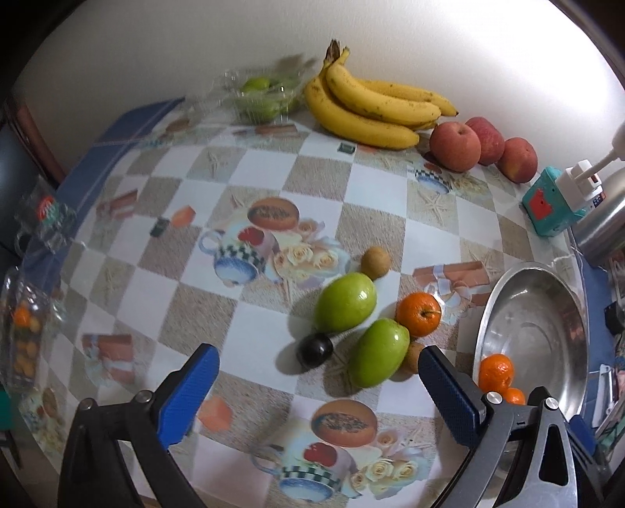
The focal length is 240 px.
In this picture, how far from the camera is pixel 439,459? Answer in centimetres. Looks like 14.4 centimetres.
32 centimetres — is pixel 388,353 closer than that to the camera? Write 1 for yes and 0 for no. 1
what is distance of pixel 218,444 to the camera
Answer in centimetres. 14.9 centimetres, roughly.
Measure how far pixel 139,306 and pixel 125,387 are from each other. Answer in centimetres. Estimated: 8.5 centimetres.
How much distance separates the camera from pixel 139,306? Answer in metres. The camera is 0.193 metres from pixel 139,306.
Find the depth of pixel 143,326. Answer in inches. Depth: 7.3 inches.
